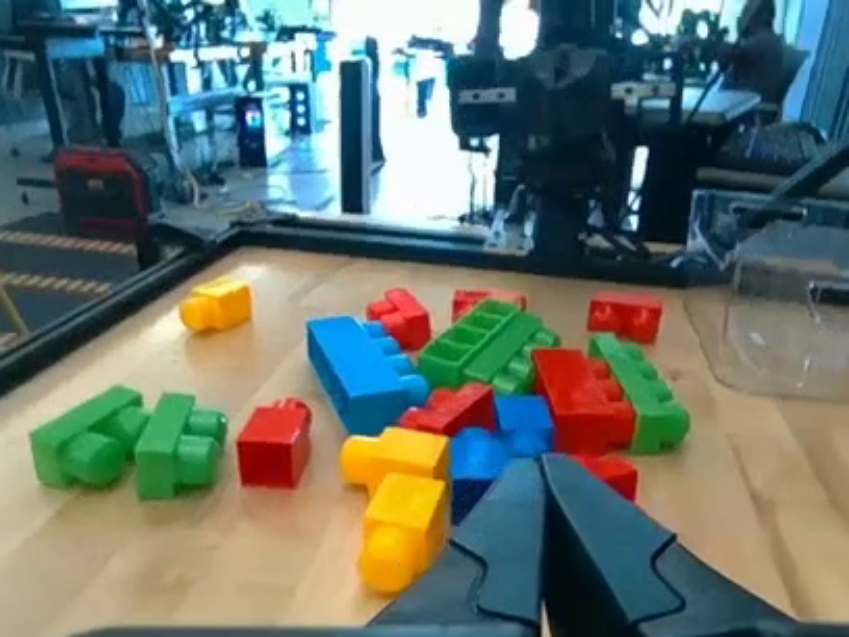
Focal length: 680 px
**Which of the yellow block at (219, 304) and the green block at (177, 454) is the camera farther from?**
That's the yellow block.

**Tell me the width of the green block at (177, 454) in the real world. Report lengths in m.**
0.044m or so.

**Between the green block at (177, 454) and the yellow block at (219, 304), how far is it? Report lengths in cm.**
Best guess: 22.6cm.

